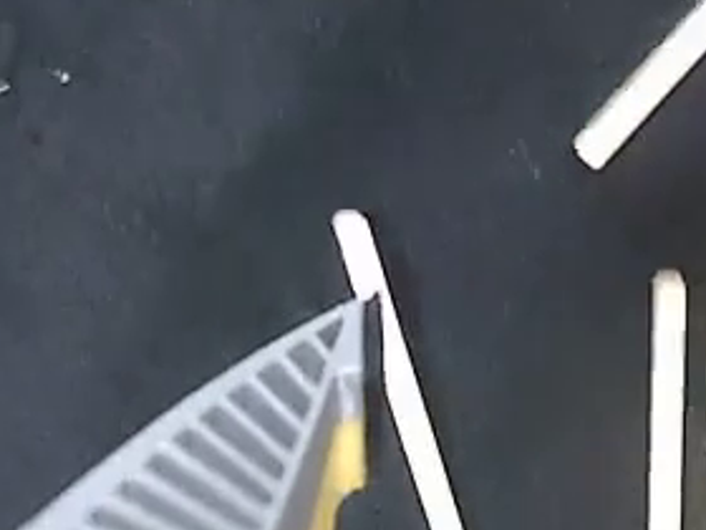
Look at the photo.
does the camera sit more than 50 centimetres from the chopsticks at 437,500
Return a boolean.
false
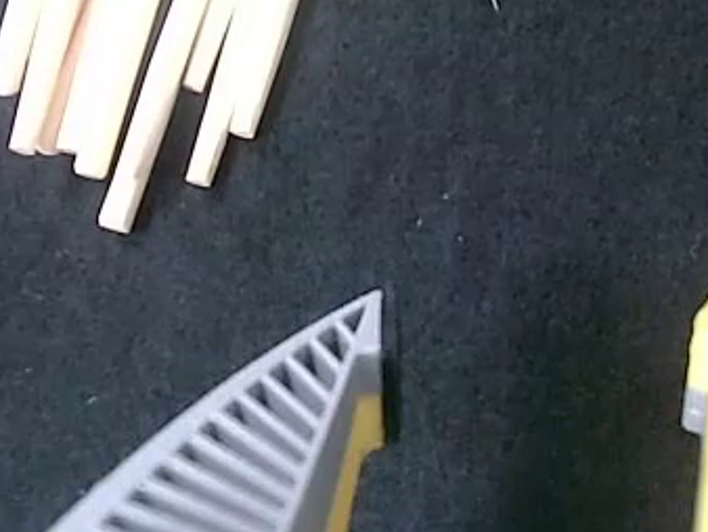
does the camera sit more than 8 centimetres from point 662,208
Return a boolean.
true
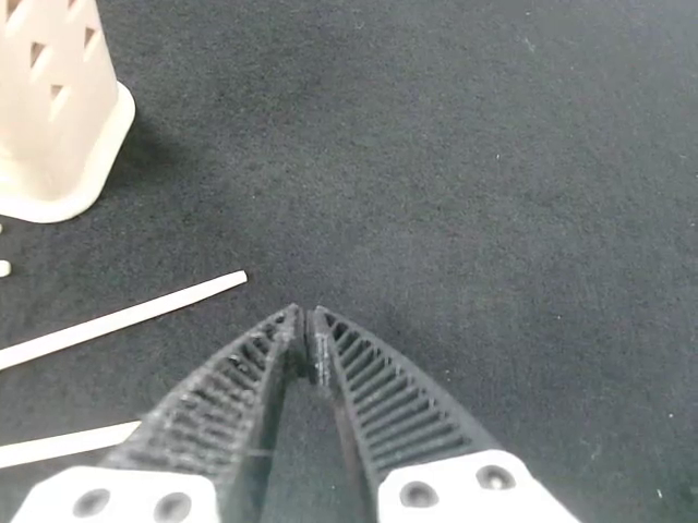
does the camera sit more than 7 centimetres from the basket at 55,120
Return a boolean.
true
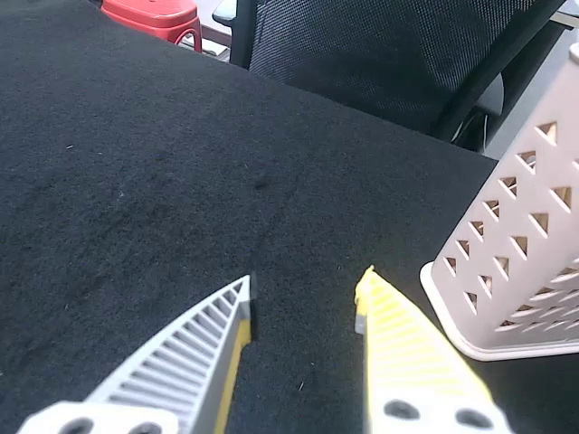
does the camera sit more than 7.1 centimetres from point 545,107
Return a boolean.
true
